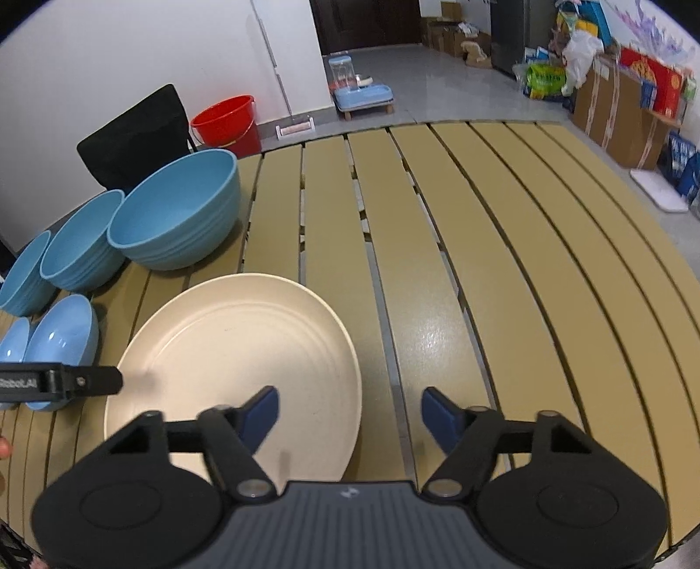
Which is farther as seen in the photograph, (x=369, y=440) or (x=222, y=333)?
(x=222, y=333)

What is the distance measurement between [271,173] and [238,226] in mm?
99

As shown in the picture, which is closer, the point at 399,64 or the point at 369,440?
the point at 369,440

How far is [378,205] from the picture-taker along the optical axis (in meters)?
0.299

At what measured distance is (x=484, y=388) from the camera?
189 millimetres

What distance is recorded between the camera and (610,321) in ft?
0.633

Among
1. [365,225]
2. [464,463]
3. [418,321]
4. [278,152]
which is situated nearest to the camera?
[464,463]

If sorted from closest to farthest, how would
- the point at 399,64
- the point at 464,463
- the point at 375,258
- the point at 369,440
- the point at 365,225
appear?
1. the point at 464,463
2. the point at 369,440
3. the point at 375,258
4. the point at 365,225
5. the point at 399,64

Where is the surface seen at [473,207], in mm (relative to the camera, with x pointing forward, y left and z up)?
(278, -116, 103)

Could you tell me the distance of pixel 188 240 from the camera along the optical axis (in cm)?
25.0

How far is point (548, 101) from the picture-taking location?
1512 mm

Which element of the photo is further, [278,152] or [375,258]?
[278,152]

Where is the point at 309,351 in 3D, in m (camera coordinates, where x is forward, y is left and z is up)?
(0.215, 0.027, -0.022)

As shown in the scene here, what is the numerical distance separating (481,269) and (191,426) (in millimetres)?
226

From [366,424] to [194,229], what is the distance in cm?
20.6

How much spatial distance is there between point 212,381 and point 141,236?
201 mm

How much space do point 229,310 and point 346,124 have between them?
62.53 inches

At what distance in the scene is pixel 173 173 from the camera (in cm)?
30.5

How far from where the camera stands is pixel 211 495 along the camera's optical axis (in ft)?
0.165

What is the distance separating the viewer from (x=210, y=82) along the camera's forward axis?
3.962 feet

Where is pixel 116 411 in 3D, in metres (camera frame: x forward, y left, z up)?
(0.194, 0.178, -0.071)

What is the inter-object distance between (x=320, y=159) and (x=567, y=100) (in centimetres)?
223.0

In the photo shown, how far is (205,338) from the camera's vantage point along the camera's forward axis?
23.3 cm
